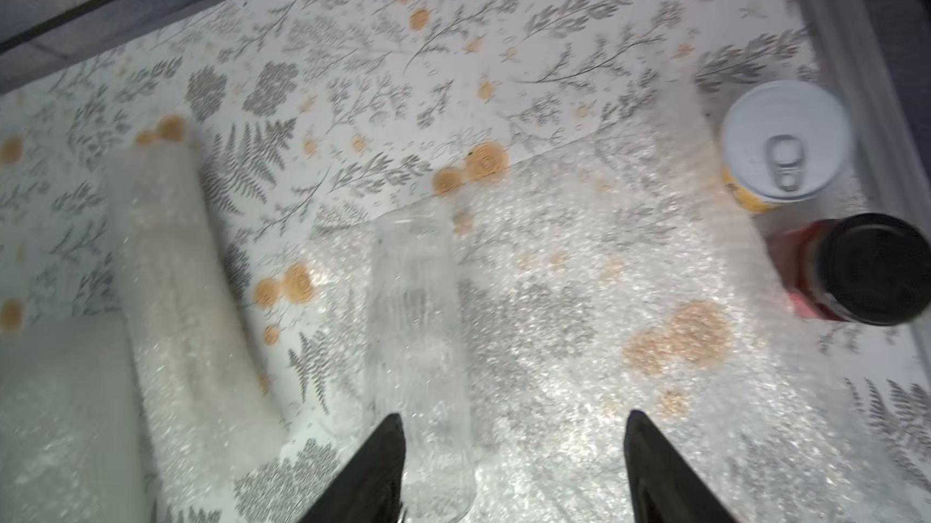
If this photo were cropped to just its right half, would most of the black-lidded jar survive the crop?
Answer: yes
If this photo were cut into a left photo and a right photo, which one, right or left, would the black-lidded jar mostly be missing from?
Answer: left
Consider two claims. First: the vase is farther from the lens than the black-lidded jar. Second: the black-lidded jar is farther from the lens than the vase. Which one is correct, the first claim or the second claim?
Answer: the first claim
